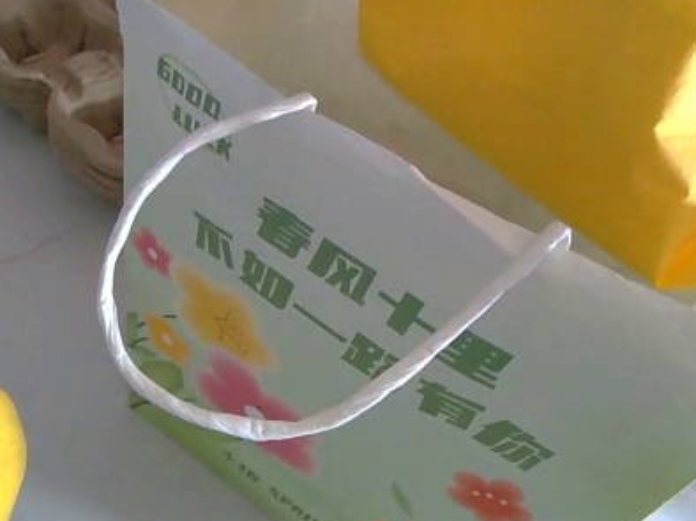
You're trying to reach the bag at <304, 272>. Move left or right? left
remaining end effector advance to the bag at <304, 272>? 11.2 cm
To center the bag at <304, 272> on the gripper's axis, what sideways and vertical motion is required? left: 1.8 cm / down: 5.2 cm
